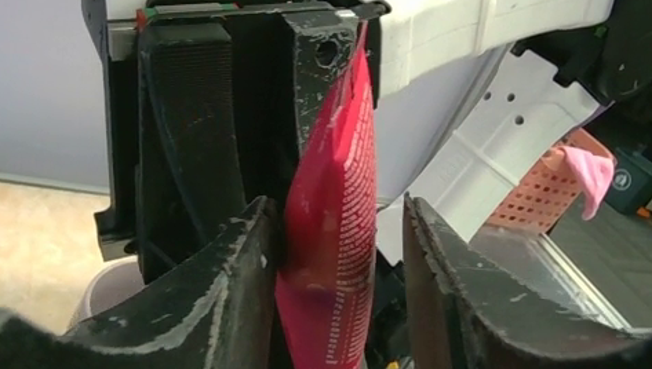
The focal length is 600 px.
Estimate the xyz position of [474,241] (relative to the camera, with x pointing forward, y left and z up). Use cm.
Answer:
(91.9, -22.8, -8.6)

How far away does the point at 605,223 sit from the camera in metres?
3.661

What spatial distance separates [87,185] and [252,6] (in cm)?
60.0

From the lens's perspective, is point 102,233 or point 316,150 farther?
point 102,233

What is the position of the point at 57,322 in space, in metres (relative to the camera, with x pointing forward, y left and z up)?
(0.490, 0.214, -0.109)

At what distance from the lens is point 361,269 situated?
5.10 inches

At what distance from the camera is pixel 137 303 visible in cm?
8.5

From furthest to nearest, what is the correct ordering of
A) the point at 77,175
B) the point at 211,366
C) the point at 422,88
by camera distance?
the point at 422,88 > the point at 77,175 > the point at 211,366

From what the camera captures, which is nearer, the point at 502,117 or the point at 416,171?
the point at 502,117

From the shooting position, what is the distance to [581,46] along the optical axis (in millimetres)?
400

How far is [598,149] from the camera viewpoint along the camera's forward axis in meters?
0.970

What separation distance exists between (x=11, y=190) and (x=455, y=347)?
609 mm

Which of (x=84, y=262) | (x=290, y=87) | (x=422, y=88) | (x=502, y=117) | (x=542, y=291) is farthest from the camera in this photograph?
(x=542, y=291)

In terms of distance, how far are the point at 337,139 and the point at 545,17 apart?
29.0cm

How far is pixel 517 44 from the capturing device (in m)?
0.435

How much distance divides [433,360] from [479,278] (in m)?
0.014

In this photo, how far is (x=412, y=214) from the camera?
0.425 feet

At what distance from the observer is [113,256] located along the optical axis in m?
0.216

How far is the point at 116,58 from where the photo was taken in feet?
0.557

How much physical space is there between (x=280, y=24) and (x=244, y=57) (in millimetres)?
15

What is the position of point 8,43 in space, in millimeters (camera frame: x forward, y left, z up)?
(594, 320, 143)

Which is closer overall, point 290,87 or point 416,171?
point 290,87

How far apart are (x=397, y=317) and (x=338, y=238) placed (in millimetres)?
374
